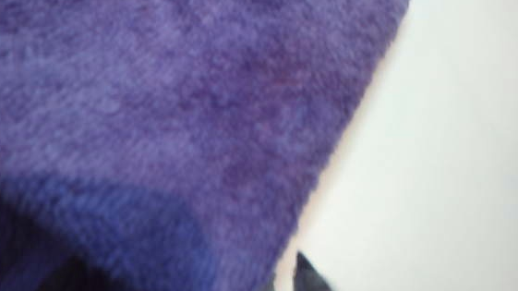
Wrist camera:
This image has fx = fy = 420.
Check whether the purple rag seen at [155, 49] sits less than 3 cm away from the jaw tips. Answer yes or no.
no
